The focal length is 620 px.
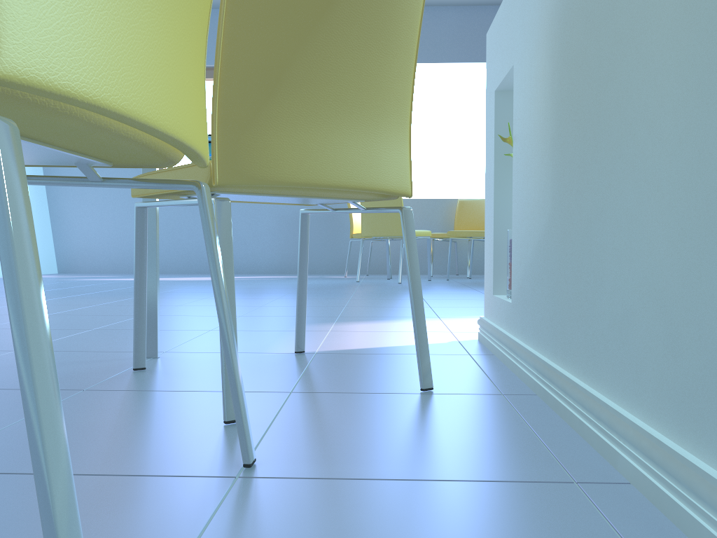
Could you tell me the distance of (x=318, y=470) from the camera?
675mm

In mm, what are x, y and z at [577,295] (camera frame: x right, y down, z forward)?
(303, 37, 858)

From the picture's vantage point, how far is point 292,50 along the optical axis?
910 mm

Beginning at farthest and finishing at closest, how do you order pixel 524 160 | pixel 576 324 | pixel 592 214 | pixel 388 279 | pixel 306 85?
pixel 388 279 → pixel 524 160 → pixel 306 85 → pixel 576 324 → pixel 592 214

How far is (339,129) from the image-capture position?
97 cm

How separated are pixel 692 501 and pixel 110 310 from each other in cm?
226

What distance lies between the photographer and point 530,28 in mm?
1136

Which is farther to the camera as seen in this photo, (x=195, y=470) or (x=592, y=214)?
(x=592, y=214)

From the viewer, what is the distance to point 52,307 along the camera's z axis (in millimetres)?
2517

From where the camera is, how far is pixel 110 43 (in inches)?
16.8

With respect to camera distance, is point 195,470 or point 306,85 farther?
point 306,85

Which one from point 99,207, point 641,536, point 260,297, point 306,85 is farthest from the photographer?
point 99,207

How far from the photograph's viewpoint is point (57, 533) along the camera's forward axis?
1.08 feet

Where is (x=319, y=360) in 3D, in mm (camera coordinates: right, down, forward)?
(-84, 197, 1341)

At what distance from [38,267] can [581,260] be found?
0.69 m

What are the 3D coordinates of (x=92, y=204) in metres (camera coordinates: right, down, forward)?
(-2.56, -0.62, 5.96)

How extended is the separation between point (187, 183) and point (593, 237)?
0.50 meters

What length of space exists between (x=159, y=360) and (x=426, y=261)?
4655mm

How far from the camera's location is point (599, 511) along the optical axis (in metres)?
0.57

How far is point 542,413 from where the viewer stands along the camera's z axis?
2.98ft

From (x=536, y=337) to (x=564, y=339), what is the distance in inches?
6.6

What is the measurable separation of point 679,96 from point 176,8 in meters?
0.46

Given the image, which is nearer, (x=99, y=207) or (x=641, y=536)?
(x=641, y=536)
